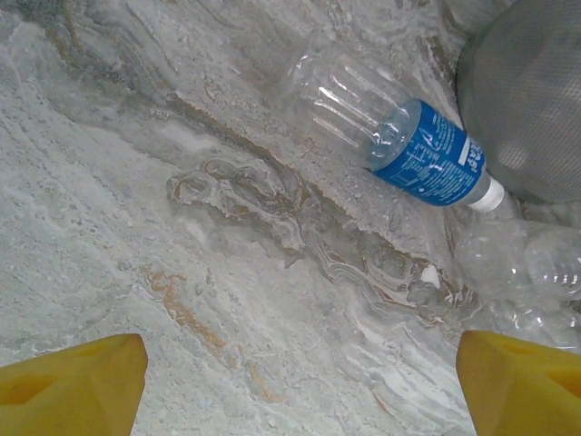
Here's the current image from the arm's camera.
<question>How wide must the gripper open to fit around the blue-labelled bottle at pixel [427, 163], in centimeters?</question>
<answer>6.2 centimeters</answer>
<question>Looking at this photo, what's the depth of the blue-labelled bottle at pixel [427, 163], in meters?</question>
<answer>0.258 meters</answer>
